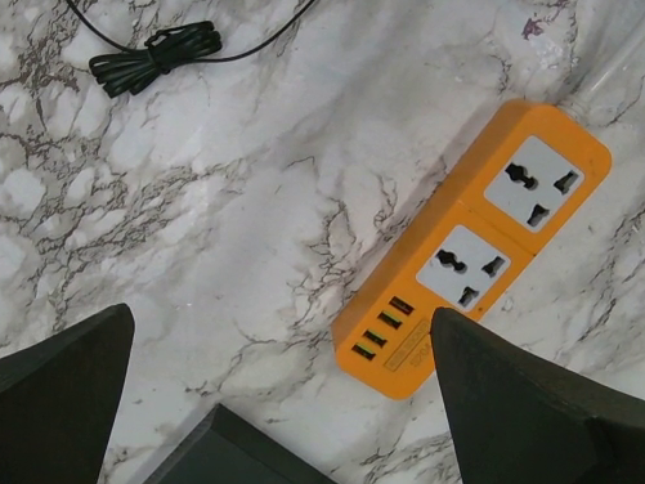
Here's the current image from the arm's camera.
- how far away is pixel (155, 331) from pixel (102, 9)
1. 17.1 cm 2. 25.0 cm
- 1
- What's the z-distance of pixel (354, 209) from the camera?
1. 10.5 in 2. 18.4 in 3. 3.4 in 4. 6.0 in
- 1
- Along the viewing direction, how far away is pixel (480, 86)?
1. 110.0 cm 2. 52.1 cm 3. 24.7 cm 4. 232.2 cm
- 3
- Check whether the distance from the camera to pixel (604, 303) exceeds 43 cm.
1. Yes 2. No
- 2
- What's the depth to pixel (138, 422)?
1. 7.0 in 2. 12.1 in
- 2
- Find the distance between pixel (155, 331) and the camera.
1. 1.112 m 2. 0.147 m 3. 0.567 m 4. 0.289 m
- 4
